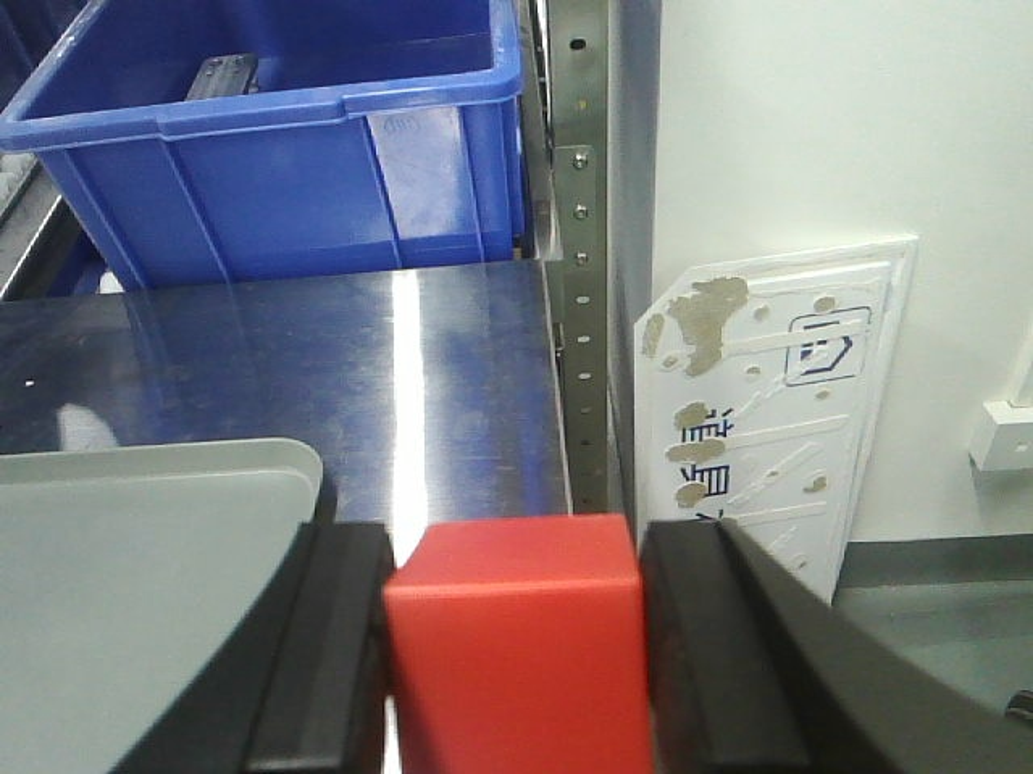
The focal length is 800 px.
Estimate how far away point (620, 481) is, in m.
1.084
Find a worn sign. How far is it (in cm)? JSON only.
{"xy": [775, 418], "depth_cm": 95.7}
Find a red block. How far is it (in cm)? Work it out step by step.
Pixel: (517, 661)
Edge pixels: (392, 654), (648, 642)
Apparent span = √((648 − 392)² + (654 − 642)²) = 256 px
Actual span ≈ 3.2 cm
Depth = focal length × actual span / apparent span = 800 × 3.2 / 256 = 10.0 cm
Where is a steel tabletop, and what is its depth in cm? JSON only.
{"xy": [438, 353], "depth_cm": 50.6}
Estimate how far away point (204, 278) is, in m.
0.609
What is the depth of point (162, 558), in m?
0.387
